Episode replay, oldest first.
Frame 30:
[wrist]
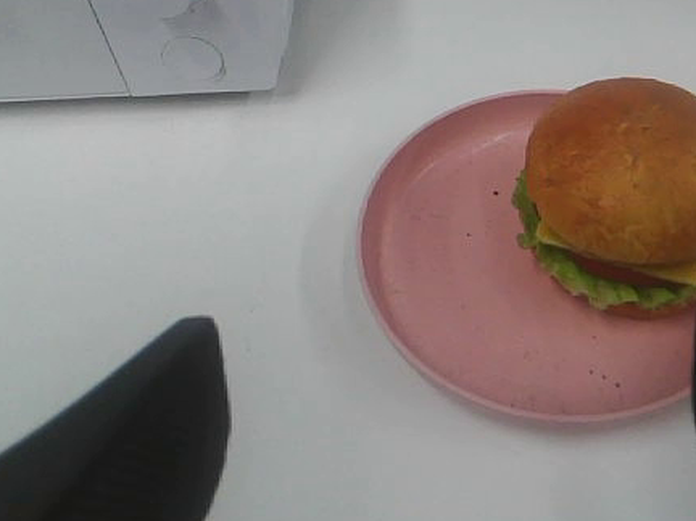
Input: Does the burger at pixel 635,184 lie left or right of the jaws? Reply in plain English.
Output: With the gripper as reference, the burger at pixel 635,184 sits to the right.
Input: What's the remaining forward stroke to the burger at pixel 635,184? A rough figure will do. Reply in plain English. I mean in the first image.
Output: Only counting the approach direction, the burger at pixel 635,184 is forward of the fingertip plane by 19 cm.
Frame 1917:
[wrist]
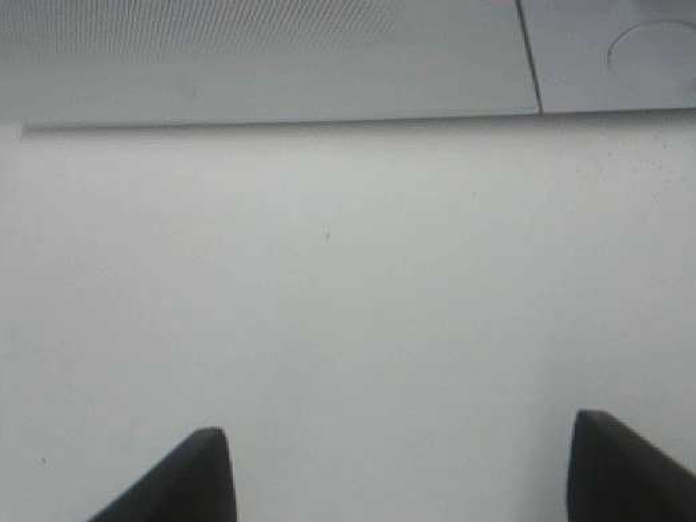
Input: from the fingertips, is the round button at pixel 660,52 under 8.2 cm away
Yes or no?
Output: no
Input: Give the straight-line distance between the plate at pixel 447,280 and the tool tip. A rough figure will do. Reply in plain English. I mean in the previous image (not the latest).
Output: The Euclidean distance from the gripper fingertips to the plate at pixel 447,280 is 28 cm.
